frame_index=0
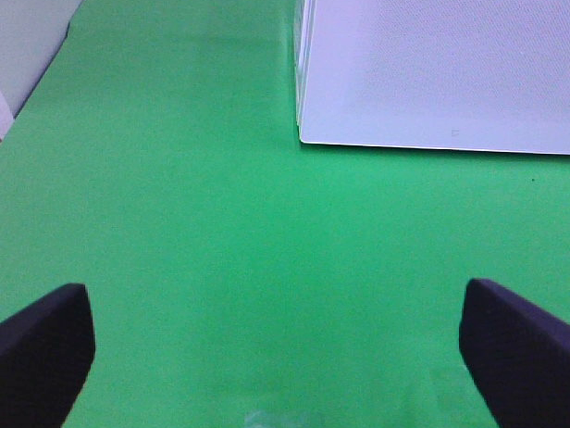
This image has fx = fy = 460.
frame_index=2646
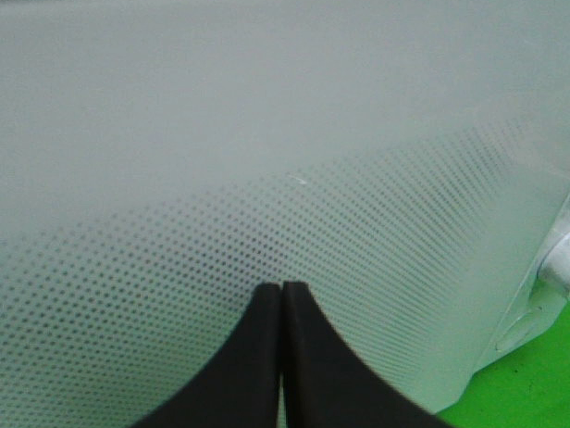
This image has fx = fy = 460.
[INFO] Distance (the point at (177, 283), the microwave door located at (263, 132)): 4.7 cm
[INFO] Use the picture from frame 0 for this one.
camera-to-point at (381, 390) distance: 35.2 cm
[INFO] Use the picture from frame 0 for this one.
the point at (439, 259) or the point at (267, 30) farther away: The point at (267, 30)
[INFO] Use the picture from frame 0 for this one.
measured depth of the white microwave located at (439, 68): 45.3 cm
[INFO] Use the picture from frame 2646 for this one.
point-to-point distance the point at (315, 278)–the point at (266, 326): 6.5 cm
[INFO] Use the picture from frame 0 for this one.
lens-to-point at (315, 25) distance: 42.1 cm
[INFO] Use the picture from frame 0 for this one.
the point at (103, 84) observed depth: 59.4 cm
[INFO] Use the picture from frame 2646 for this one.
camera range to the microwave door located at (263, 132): 12.0 cm
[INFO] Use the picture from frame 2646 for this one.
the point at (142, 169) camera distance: 10.7 cm
